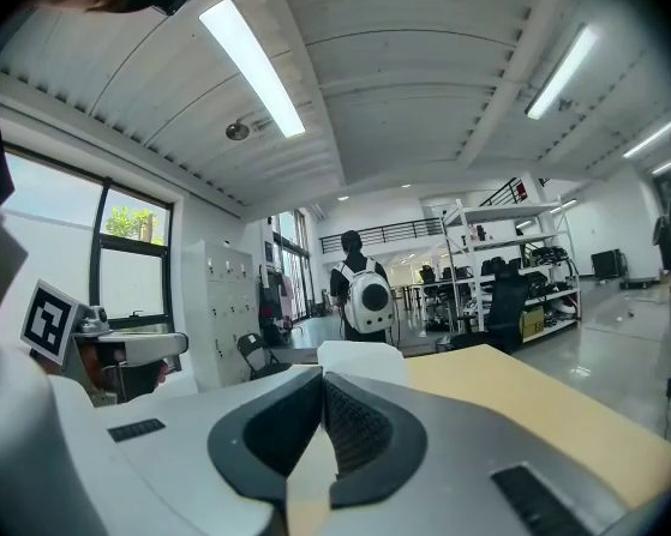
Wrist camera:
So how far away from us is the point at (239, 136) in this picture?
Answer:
3.9 ft
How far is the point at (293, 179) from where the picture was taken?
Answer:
8.3 ft
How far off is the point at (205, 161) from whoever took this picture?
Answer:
5.7 ft
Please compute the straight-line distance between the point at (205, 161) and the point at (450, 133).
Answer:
9.9 ft
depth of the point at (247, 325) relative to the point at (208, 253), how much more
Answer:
1.4 ft
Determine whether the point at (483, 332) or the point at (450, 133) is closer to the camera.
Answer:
the point at (483, 332)
